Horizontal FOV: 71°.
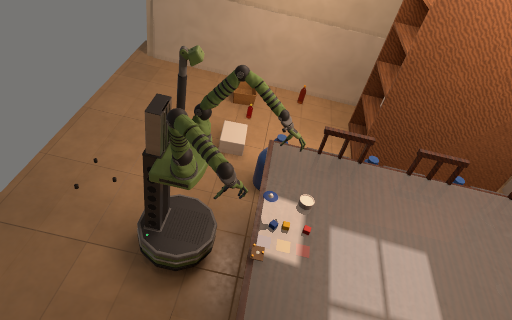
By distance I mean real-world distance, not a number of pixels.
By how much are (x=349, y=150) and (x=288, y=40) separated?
1701 millimetres

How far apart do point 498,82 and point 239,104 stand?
2884 mm

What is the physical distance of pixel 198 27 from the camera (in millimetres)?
4880

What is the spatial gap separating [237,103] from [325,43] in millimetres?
1426

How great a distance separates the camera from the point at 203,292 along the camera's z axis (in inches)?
109.29

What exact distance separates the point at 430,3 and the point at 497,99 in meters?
1.184

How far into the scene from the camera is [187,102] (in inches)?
181.15

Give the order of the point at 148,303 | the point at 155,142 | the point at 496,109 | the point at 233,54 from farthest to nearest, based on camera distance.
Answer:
the point at 233,54 → the point at 496,109 → the point at 148,303 → the point at 155,142

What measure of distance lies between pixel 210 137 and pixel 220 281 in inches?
47.24

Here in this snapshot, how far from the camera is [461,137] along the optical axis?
378.2cm

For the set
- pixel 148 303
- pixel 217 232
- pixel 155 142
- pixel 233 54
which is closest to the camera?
pixel 155 142

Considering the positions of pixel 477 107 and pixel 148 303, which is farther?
pixel 477 107

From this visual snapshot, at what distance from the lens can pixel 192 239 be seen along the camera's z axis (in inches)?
110.44

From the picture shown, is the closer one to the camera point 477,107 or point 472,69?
point 472,69

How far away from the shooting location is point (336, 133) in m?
2.913

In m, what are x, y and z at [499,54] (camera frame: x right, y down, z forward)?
(2.172, -0.941, 3.179)

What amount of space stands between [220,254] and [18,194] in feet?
6.063

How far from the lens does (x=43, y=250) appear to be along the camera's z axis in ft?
9.147

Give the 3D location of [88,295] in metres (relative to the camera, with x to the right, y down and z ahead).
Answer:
(-1.222, 0.989, 2.600)

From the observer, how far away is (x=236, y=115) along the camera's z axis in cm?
458.9

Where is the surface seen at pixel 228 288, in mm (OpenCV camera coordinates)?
(-219, 1023, 2838)

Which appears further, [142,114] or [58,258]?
[142,114]

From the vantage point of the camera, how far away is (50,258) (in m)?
2.751
